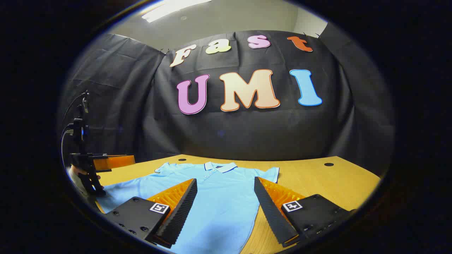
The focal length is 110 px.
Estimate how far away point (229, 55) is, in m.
0.678
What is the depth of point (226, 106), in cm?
68.4
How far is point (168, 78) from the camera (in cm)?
80.6
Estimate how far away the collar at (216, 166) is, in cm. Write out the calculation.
Physical size ≈ 14.9 cm
Opposite edges: (204, 166), (235, 167)
Apparent size = √((235 - 204)² + (167 - 166)²) = 31 px
Depth = focal length · physical size / apparent size = 110 · 14.9 / 31 = 52.9 cm
